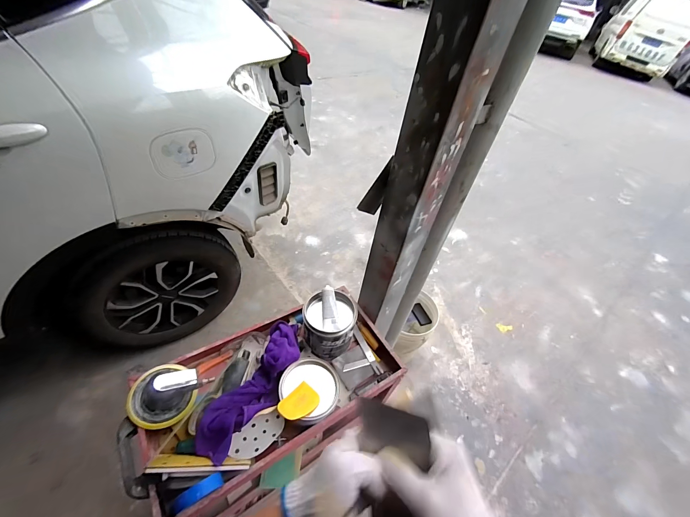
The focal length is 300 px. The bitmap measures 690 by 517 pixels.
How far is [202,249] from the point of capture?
1.342 m

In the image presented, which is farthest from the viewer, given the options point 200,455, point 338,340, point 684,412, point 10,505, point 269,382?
point 684,412

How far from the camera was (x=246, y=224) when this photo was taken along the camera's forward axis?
1.395m

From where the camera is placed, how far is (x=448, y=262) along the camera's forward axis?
2195mm

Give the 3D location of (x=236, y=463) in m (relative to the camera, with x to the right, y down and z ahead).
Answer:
(-0.234, 0.442, 0.637)

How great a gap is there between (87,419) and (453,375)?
177.4cm

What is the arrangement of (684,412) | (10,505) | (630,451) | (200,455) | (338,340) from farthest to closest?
(684,412)
(630,451)
(10,505)
(338,340)
(200,455)

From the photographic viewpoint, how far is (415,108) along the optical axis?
1.787 feet

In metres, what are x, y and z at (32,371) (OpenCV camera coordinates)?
(-1.367, 0.496, 1.293)

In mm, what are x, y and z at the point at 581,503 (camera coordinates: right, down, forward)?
(1044, 1081, 1302)

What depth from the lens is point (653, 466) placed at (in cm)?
139.3

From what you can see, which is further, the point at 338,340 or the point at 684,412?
the point at 684,412

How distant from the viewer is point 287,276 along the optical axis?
2023 millimetres

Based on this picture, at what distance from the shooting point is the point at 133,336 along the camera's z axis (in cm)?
140.8

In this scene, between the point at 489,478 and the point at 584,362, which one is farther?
the point at 584,362

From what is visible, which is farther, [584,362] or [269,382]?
[584,362]

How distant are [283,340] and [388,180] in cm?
49.4

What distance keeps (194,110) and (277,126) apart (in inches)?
22.33

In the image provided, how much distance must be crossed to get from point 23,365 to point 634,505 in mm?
2667

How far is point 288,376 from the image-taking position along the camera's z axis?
29.82 inches

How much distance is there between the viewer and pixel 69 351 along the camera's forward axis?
136.3cm

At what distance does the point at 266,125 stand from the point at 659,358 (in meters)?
2.534

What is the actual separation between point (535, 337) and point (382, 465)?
1.916m
